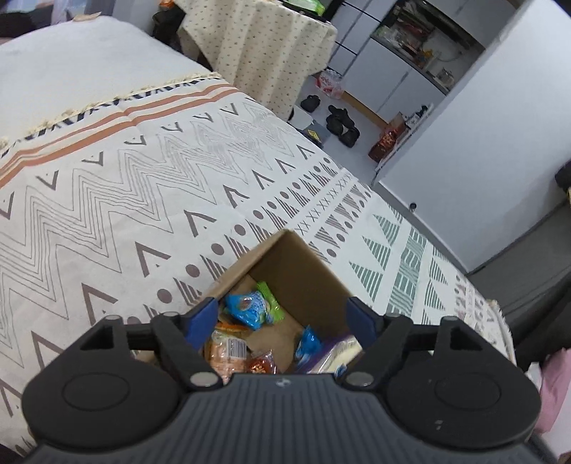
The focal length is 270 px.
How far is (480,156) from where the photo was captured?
1069 millimetres

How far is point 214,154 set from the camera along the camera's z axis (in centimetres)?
42.4

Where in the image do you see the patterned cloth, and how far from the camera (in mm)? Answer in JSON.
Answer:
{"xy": [143, 200], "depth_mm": 306}

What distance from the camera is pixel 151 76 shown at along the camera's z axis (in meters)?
0.474

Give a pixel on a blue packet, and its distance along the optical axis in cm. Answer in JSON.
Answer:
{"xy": [247, 306], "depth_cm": 25.8}

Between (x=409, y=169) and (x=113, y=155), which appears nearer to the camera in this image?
(x=113, y=155)

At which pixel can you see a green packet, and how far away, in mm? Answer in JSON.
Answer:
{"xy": [271, 300], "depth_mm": 279}

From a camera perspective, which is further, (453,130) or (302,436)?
(453,130)

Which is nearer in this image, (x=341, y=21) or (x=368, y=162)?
(x=368, y=162)

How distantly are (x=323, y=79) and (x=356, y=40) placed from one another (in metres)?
0.851

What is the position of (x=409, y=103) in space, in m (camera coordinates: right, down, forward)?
(1.191, -1.253, 2.046)

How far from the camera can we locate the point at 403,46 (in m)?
1.860

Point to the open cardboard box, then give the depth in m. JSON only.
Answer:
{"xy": [303, 271], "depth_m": 0.258}

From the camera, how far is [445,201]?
4.336 ft

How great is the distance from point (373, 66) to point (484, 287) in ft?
6.854

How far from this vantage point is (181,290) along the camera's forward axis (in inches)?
10.50

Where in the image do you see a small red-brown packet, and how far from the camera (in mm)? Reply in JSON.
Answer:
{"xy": [262, 364], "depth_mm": 233}

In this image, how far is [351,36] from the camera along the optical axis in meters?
2.258

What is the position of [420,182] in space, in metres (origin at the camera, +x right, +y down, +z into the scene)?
(0.792, -0.319, 1.353)

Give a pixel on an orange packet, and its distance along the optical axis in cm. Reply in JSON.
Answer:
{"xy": [227, 357], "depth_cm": 21.6}

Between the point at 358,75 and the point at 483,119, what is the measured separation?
5.088 feet

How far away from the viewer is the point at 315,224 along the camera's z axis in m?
0.441

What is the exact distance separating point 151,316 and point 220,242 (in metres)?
0.127
